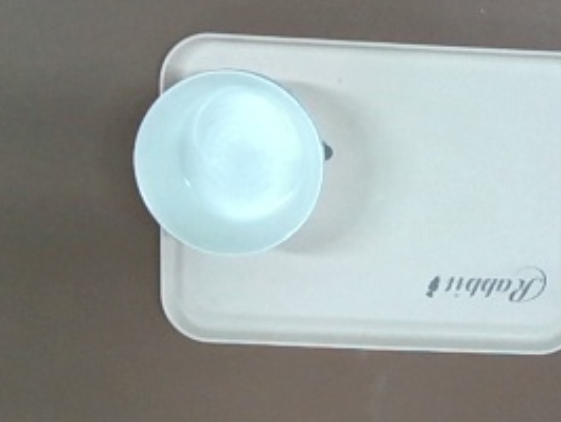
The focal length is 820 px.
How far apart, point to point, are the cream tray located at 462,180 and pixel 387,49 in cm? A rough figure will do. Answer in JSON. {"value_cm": 11}
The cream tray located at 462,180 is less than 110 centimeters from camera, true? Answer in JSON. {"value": true}
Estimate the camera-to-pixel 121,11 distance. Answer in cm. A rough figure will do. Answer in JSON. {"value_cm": 57}
